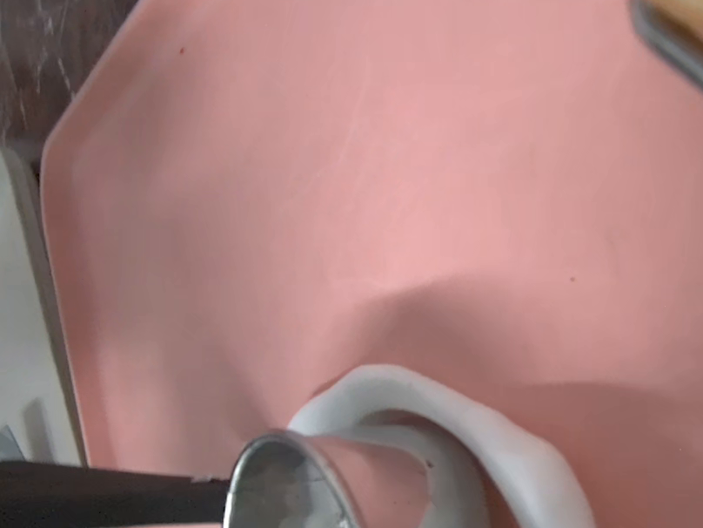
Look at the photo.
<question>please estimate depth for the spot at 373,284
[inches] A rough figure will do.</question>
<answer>6 inches or so.</answer>
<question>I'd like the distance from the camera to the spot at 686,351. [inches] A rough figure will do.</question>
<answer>It's about 3 inches away.</answer>
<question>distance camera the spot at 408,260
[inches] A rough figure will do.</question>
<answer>6 inches from the camera.</answer>
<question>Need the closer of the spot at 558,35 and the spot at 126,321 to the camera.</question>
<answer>The spot at 558,35 is the nearer one.</answer>
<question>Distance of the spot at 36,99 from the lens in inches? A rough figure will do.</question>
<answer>I'd say 15 inches.</answer>
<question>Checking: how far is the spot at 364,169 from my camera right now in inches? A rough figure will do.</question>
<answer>6 inches from the camera.</answer>
